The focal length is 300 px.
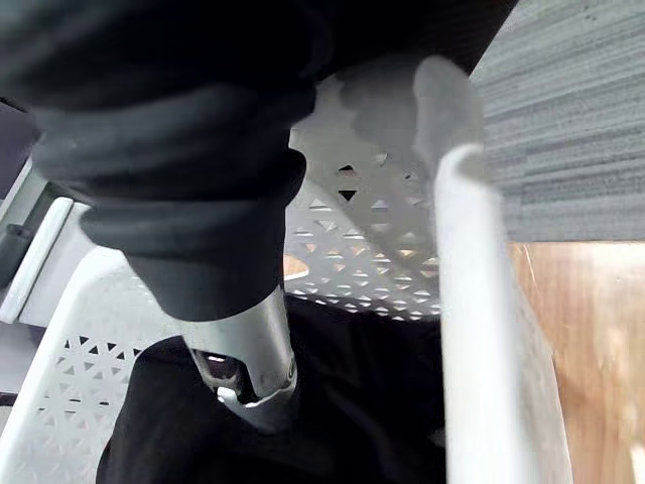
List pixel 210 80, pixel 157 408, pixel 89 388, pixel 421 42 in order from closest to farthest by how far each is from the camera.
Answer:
pixel 210 80 < pixel 421 42 < pixel 157 408 < pixel 89 388

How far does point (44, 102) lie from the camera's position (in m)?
0.037

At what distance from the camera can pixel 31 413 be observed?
181 mm

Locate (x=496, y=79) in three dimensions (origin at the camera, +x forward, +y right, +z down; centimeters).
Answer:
(86.9, 52.1, -50.0)

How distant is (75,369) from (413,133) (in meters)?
0.228

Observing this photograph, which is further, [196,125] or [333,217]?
[333,217]

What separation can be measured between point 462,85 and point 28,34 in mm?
67

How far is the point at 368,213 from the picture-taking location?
0.331ft

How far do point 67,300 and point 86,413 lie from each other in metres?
0.073

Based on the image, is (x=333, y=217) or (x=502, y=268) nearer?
(x=502, y=268)

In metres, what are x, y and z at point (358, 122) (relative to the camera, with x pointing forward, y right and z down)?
(0.071, 0.010, -0.031)

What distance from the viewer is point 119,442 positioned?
10.7cm

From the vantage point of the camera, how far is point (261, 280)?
64 millimetres

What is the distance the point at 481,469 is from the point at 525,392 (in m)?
0.013

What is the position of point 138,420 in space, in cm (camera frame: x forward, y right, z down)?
(10.8, -6.3, 6.0)

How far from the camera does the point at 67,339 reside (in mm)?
179

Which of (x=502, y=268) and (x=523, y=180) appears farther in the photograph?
(x=523, y=180)

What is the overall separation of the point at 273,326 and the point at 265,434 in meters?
0.057

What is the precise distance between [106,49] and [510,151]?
93.4 cm

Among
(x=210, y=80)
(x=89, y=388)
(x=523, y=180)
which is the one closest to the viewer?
(x=210, y=80)

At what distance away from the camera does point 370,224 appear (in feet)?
0.350

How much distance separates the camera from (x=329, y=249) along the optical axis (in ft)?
0.390

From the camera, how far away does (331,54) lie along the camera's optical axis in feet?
0.164
